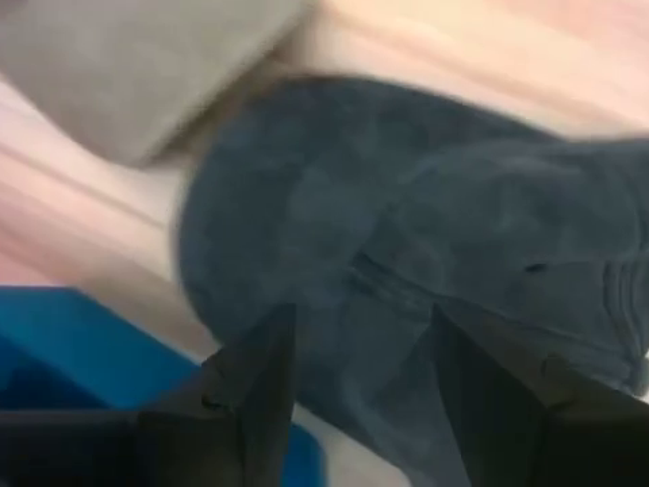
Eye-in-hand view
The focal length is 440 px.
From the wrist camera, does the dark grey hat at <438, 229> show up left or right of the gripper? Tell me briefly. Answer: The dark grey hat at <438, 229>? right.
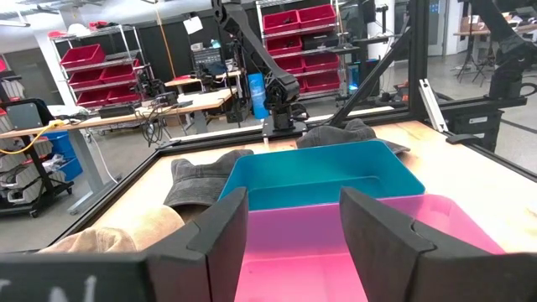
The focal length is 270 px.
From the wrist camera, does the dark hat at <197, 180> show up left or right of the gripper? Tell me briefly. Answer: The dark hat at <197, 180>? left.
